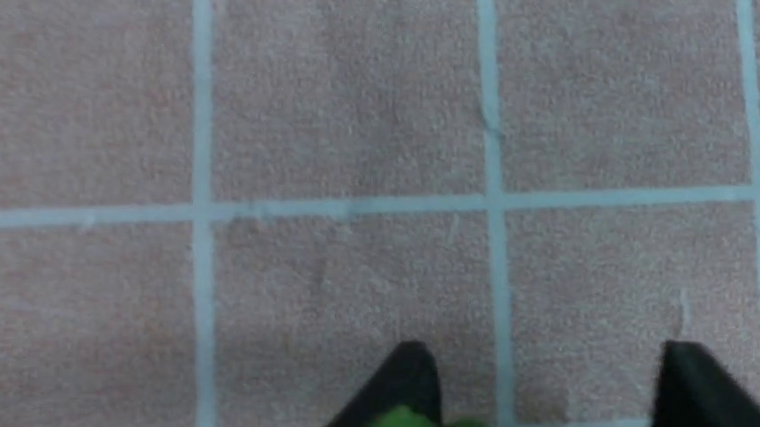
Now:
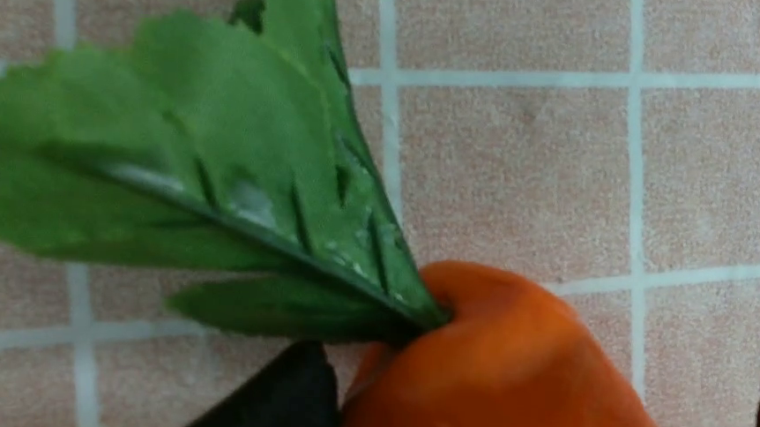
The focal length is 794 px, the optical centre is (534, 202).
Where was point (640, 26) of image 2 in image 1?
out of view
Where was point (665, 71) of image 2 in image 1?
out of view
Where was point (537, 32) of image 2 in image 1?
out of view
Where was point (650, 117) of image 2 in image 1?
out of view
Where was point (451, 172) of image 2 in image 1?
out of view
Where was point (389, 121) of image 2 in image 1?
out of view
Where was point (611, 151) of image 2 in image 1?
out of view
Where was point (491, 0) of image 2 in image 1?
out of view
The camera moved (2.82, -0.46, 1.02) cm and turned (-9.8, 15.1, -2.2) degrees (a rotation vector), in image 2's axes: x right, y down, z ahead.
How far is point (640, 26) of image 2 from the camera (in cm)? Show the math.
In image 1: out of view, so can't triangulate
Depth ≈ 15.9 cm
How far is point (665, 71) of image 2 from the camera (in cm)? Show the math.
In image 1: out of view, so can't triangulate
Depth ≈ 16.1 cm
